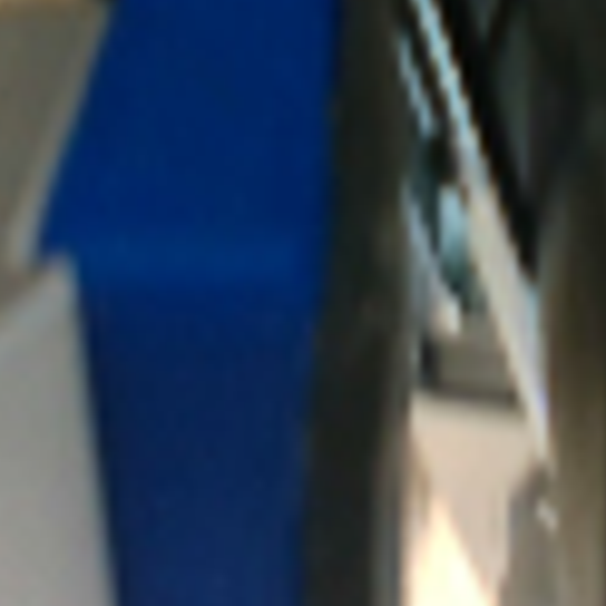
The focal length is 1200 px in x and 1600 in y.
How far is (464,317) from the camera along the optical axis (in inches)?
8.68

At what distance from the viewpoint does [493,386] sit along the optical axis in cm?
22.0

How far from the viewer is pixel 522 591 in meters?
0.230

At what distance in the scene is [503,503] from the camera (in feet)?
0.769
